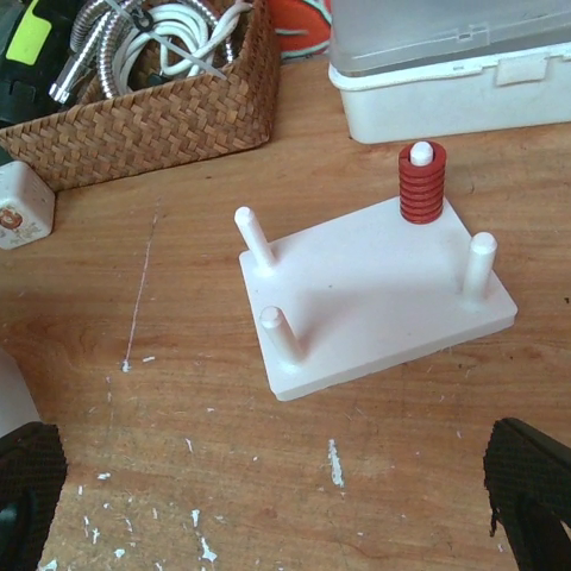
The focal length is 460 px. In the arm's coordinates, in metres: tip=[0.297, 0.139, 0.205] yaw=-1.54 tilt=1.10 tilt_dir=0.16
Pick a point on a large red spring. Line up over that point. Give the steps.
Large red spring: pixel (422, 181)
Spot straight below the gripper: (364, 542)
Offset right in the image ≈ 0.064 m
Offset up in the image ≈ 0.197 m
Image right, in the arm's axes = (cos(yaw), sin(yaw)) = (cos(-1.54), sin(-1.54)) = (0.031, -1.000)
Image up, in the arm's axes = (-sin(yaw), cos(yaw)) = (1.000, 0.031)
Move = offset right × image right + offset up × image up = 0.064 × (0.031, -1.000) + 0.197 × (1.000, 0.031) = (0.199, -0.058) m
Goal = tip + move = (0.297, 0.139) + (0.199, -0.058) = (0.496, 0.081) m
Length of the move = √(0.199² + (-0.058)²) = 0.207 m
Already lined up (within 0.02 m)? 0.207 ≥ 0.02, so no
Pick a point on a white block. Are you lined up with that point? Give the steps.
White block: pixel (364, 284)
Spot straight below the gripper: (364, 542)
Offset right in the image ≈ 0.018 m
Offset up in the image ≈ 0.153 m
Image right, in the arm's axes = (cos(yaw), sin(yaw)) = (cos(-1.54), sin(-1.54)) = (0.031, -1.000)
Image up, in the arm's axes = (-sin(yaw), cos(yaw)) = (1.000, 0.031)
Move = offset right × image right + offset up × image up = 0.018 × (0.031, -1.000) + 0.153 × (1.000, 0.031) = (0.154, -0.013) m
Goal = tip + move = (0.297, 0.139) + (0.154, -0.013) = (0.451, 0.126) m
Length of the move = √(0.154² + (-0.013)²) = 0.155 m
Lined up (within 0.02 m)? 0.155 ≥ 0.02, so no
